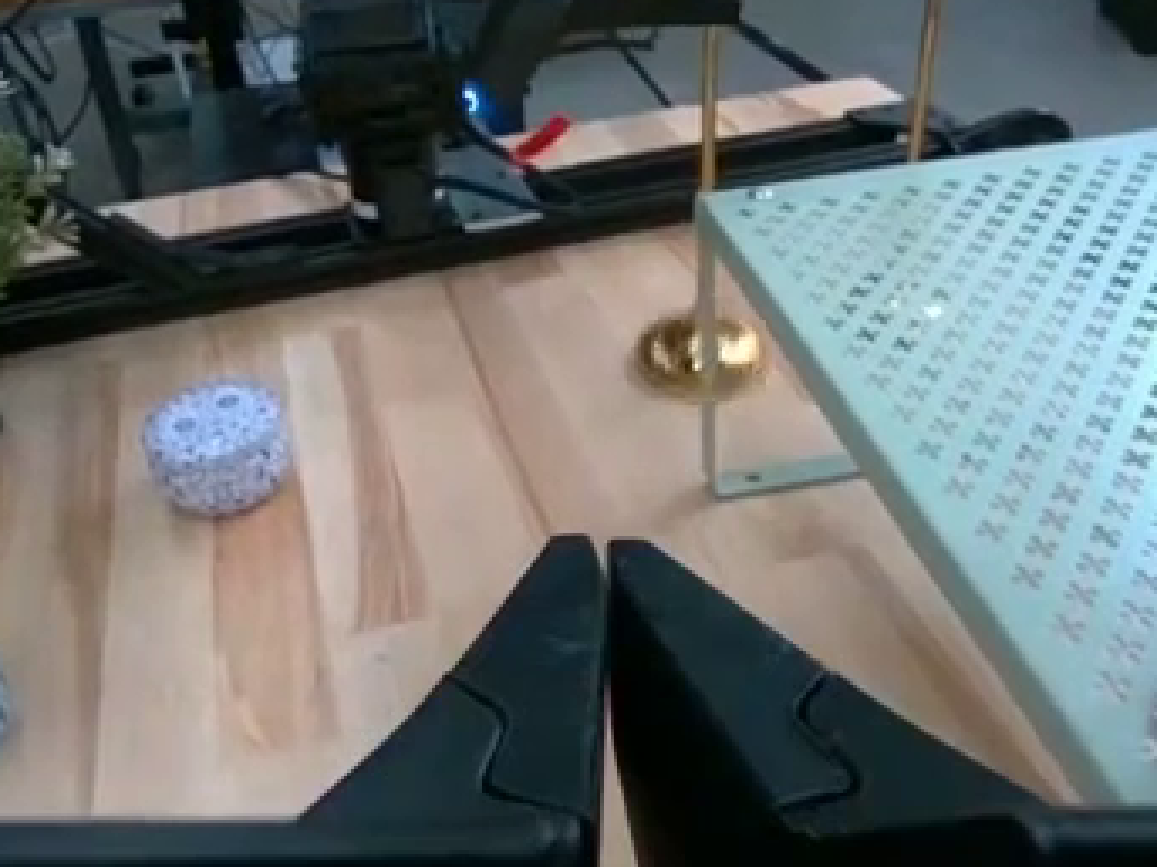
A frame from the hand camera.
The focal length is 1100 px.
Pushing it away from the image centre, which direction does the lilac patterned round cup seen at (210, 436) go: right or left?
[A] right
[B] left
B
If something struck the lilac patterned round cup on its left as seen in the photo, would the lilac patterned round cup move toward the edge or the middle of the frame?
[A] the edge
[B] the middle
B
